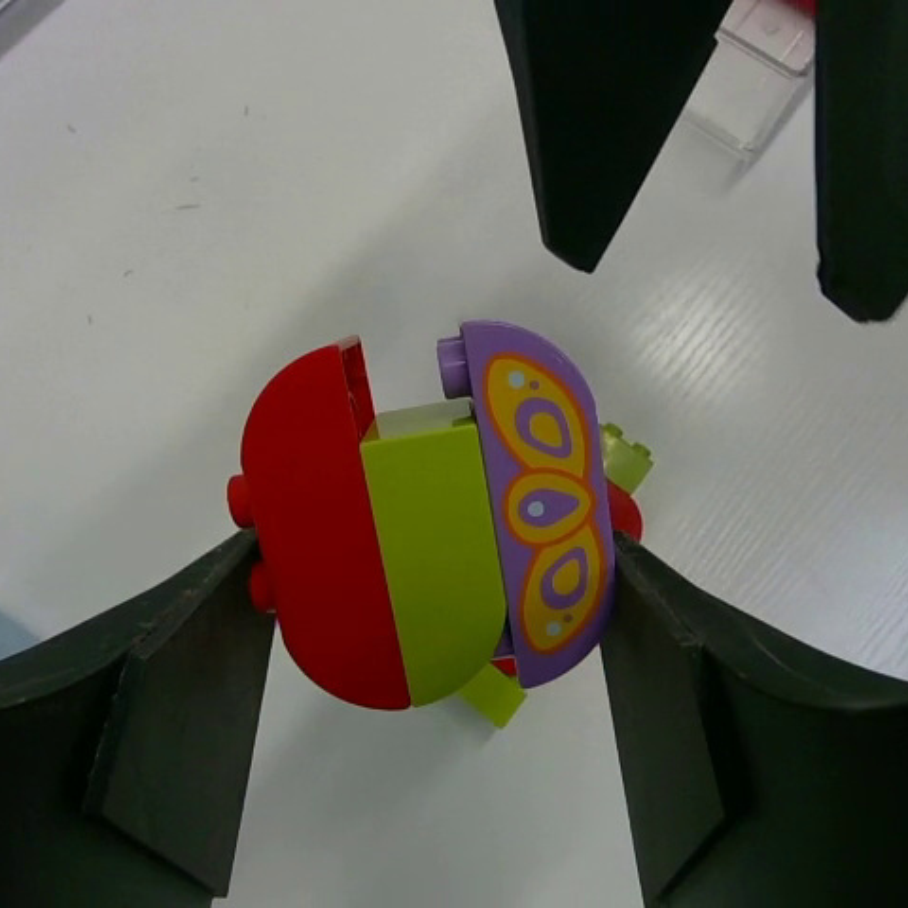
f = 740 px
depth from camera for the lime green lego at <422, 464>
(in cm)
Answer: Roughly 11.7cm from the viewpoint.
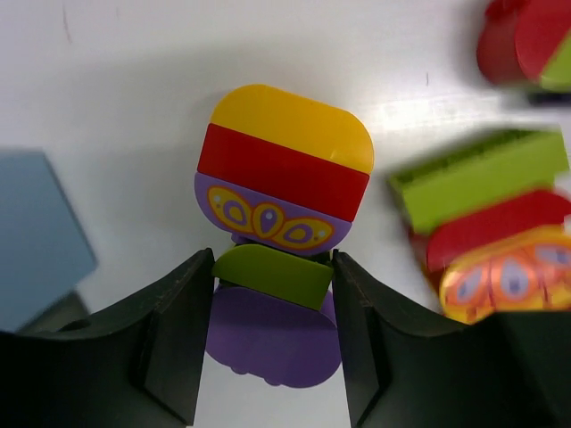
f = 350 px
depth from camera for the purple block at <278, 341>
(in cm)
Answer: Roughly 14.3cm from the viewpoint.
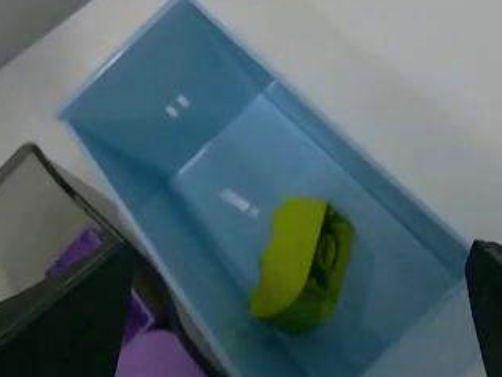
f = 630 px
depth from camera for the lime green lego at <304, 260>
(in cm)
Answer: Roughly 22.6cm from the viewpoint.
